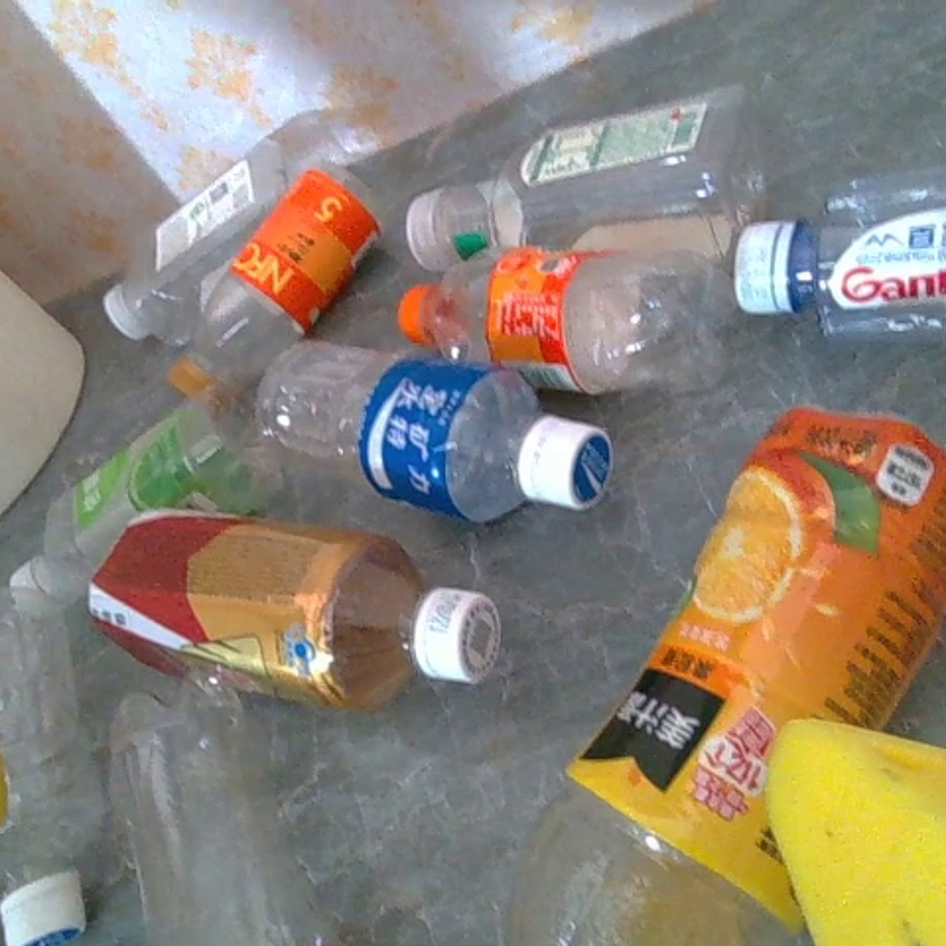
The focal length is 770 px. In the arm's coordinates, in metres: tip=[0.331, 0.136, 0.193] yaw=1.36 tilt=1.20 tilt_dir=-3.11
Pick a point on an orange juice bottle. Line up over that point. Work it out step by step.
Orange juice bottle: at (850, 537)
Where the gripper would land: (669, 902)
Error right in the picture ≈ 0.063 m
Error up in the picture ≈ 0.074 m
Picture right, in the arm's axes = (cos(yaw), sin(yaw)) = (cos(1.36), sin(1.36)) = (0.209, 0.978)
Picture up, in the arm's axes = (-sin(yaw), cos(yaw)) = (-0.978, 0.209)
Move = error right × picture right + error up × picture up = 0.063 × (0.209, 0.978) + 0.074 × (-0.978, 0.209) = (-0.059, 0.077) m
Goal = tip + move = (0.331, 0.136) + (-0.059, 0.077) = (0.272, 0.213) m
Length of the move = √((-0.059)² + 0.077²) = 0.097 m
Already lined up (within 0.02 m)? 0.097 ≥ 0.02, so no
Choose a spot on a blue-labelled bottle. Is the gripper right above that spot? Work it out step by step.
Blue-labelled bottle: at (450, 438)
Where the gripper would land: (669, 902)
Error right in the picture ≈ -0.042 m
Error up in the picture ≈ 0.152 m
Picture right, in the arm's axes = (cos(yaw), sin(yaw)) = (cos(1.36), sin(1.36)) = (0.209, 0.978)
Picture up, in the arm's axes = (-sin(yaw), cos(yaw)) = (-0.978, 0.209)
Move = error right × picture right + error up × picture up = -0.042 × (0.209, 0.978) + 0.152 × (-0.978, 0.209) = (-0.157, -0.009) m
Goal = tip + move = (0.331, 0.136) + (-0.157, -0.009) = (0.174, 0.127) m
Length of the move = √((-0.157)² + (-0.009)²) = 0.157 m
Lined up (within 0.02 m)? 0.157 ≥ 0.02, so no
